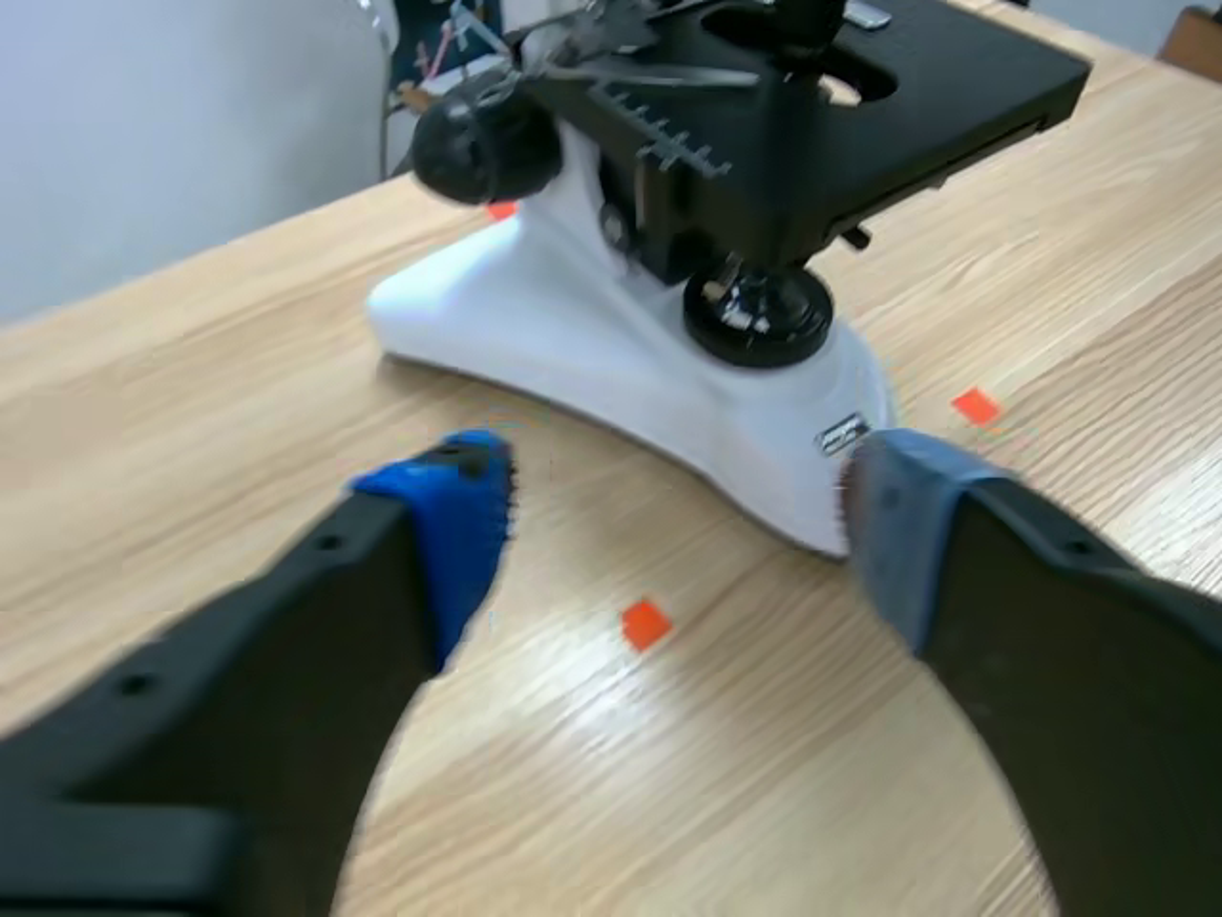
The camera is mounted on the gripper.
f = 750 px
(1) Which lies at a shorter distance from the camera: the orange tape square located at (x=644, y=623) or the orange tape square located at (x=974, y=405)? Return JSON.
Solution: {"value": "orange tape square located at (x=644, y=623)"}
